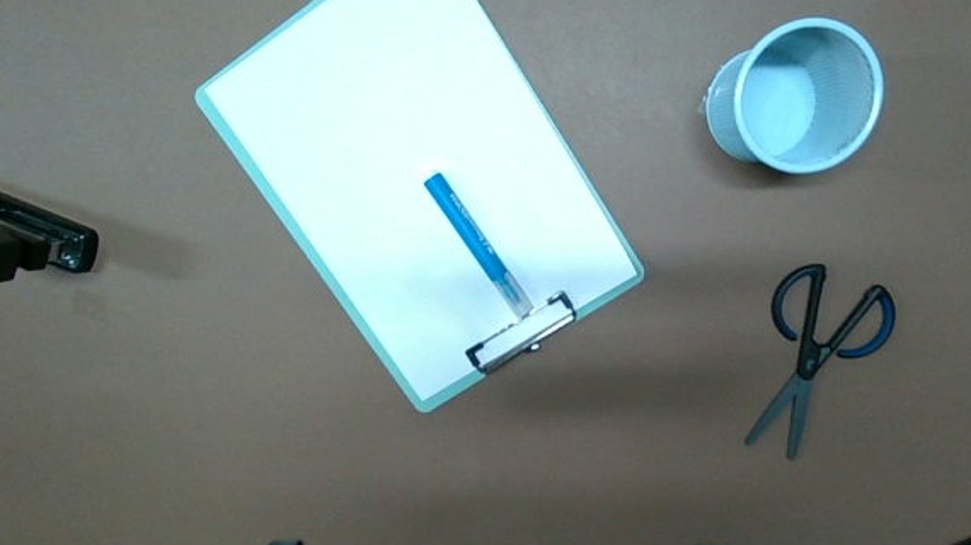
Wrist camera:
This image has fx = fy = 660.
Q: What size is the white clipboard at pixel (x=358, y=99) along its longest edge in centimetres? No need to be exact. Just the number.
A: 31
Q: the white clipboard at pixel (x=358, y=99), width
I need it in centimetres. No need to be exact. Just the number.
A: 22
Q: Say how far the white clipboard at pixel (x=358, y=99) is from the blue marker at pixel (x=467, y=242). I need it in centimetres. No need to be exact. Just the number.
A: 14
